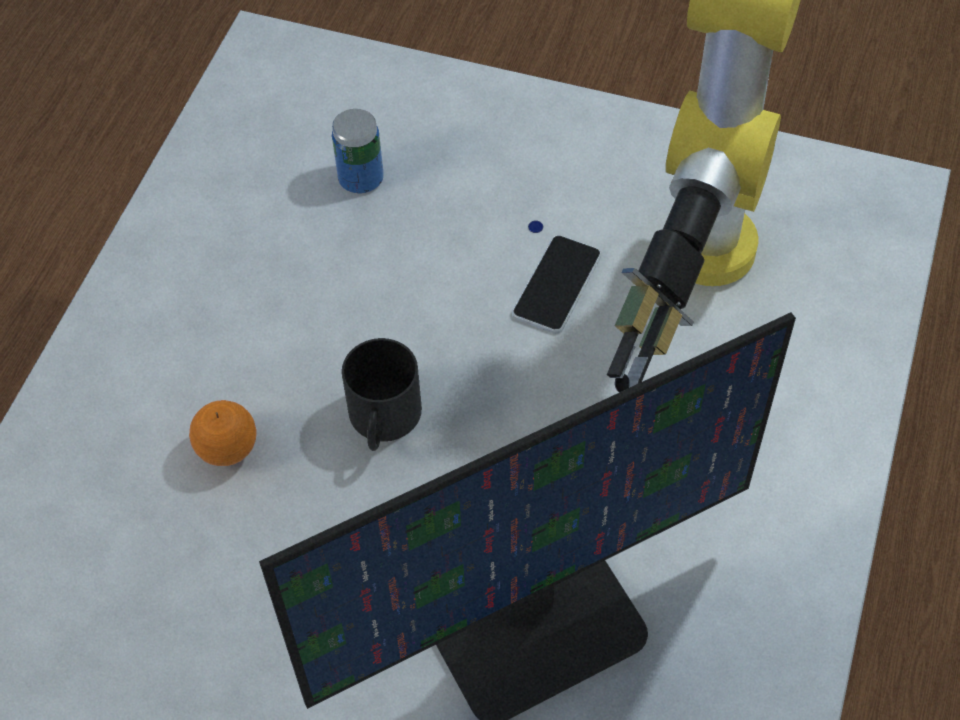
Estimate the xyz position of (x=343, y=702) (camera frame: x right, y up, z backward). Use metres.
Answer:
(-0.151, -0.379, -1.661)

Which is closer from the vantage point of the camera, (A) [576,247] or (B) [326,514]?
(B) [326,514]

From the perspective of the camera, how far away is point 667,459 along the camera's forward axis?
1521mm

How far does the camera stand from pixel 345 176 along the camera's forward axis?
203.2cm

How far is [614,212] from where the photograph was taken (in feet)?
6.678

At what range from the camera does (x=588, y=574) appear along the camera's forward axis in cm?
173.0

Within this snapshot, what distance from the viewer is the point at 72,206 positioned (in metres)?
3.047

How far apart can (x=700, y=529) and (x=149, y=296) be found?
2.548 ft

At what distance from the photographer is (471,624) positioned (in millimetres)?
1605

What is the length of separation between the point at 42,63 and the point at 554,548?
2170 millimetres

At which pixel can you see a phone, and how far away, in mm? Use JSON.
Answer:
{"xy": [556, 284], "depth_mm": 1961}

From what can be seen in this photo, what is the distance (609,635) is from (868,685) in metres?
0.941

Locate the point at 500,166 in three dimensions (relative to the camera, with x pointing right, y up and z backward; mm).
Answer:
(28, 269, -2084)

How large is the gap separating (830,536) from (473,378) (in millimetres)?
477

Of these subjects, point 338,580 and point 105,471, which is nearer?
point 338,580

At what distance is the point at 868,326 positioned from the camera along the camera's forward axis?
1925 mm

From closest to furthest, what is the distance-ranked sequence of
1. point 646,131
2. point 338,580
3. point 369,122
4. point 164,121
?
point 338,580, point 369,122, point 646,131, point 164,121

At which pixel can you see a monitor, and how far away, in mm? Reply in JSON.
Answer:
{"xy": [528, 540], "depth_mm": 1507}

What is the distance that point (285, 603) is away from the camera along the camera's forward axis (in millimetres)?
1352
